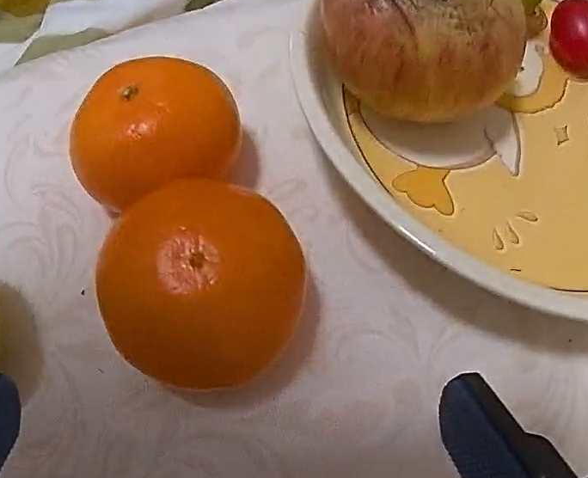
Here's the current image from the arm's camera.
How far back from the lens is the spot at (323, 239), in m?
I'd say 0.180 m.
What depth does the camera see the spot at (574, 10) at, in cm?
Close to 19.5 cm.
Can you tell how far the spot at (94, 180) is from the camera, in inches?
6.3 in.
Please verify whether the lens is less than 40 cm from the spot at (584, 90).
Yes.
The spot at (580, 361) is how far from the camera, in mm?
The spot at (580, 361) sits about 157 mm away.
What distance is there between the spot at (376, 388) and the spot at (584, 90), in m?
Looks like 0.159 m.
